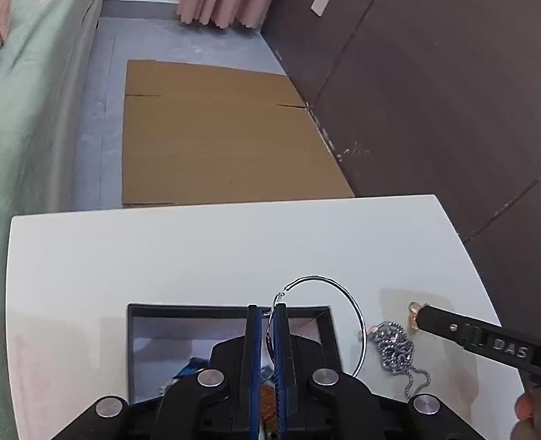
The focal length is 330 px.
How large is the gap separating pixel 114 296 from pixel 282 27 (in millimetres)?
1535

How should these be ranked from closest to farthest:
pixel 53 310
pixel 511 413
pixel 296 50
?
pixel 53 310 → pixel 511 413 → pixel 296 50

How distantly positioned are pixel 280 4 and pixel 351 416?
171.3 cm

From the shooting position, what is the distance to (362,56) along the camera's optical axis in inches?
37.35

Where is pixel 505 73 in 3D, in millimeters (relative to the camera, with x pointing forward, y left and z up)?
(545, -531, 336)

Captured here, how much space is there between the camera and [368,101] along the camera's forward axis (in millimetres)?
955

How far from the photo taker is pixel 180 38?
4.216 feet

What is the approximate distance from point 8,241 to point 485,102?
0.86 m

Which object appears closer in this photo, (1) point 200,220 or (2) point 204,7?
(1) point 200,220

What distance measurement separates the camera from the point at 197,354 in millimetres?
172

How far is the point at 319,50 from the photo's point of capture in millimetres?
1146

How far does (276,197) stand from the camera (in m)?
0.92

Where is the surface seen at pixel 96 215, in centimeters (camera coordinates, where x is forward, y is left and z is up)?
(21.1, 12.4, 0.4)

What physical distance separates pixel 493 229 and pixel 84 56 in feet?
3.65

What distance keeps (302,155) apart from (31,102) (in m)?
0.88

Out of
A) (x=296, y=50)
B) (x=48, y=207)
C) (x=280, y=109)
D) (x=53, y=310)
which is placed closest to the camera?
(x=53, y=310)

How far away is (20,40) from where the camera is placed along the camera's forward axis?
11.79 inches

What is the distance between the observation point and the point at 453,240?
1.136 ft

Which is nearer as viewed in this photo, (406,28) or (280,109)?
(406,28)

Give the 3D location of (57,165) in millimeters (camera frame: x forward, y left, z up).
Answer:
(428, 331, 89)

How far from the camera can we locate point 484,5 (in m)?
0.54

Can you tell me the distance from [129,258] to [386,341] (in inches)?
7.96

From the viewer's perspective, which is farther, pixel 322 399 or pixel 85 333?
pixel 85 333
